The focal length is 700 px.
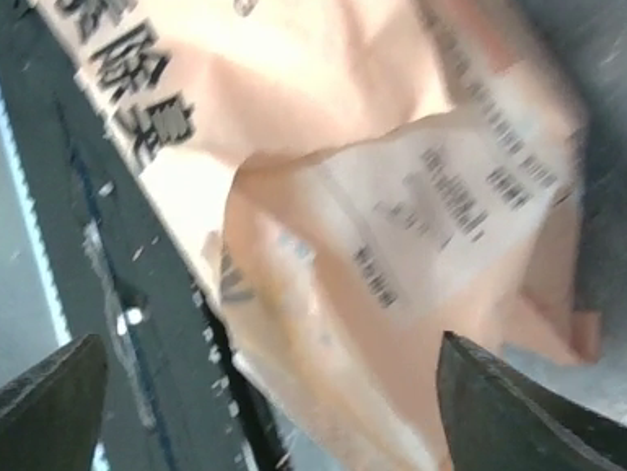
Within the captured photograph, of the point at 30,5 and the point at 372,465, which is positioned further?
the point at 30,5

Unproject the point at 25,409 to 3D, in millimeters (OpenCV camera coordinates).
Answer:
(-43, 26, 101)

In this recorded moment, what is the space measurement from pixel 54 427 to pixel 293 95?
0.132 metres

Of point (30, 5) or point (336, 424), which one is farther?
point (30, 5)

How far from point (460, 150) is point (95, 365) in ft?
0.419

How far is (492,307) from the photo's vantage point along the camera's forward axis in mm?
212

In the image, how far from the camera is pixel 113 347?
430 mm

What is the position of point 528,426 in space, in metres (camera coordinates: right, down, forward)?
(0.030, 0.026, 0.097)

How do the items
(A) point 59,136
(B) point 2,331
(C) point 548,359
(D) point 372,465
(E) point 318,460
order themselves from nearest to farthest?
(D) point 372,465 < (C) point 548,359 < (E) point 318,460 < (A) point 59,136 < (B) point 2,331

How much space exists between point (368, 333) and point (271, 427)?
0.672 feet

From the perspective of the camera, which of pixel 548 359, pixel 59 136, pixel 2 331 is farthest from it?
pixel 2 331

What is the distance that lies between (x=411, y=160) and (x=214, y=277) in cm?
6.9

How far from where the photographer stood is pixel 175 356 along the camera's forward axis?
40.4cm

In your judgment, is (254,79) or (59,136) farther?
(59,136)

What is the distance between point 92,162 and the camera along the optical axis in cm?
44.2

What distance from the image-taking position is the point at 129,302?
16.61 inches

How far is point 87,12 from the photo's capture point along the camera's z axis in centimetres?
22.6

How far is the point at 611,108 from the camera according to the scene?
28.2cm

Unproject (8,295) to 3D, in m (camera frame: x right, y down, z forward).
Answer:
(-0.218, 0.043, 0.490)

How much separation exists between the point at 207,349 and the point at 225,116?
0.206 meters

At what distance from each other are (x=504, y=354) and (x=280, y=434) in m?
0.134

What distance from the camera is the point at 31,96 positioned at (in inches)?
18.61

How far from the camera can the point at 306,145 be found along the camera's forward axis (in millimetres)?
214
